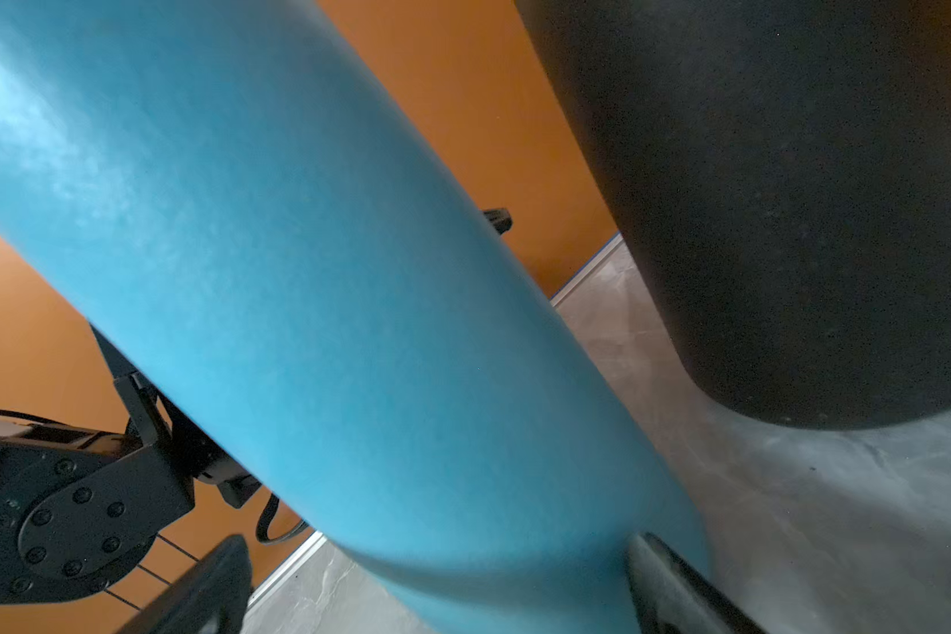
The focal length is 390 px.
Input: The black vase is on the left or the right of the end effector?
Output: right
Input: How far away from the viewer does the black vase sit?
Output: 9.3 cm
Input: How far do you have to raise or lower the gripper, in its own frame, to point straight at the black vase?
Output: up 8.7 cm
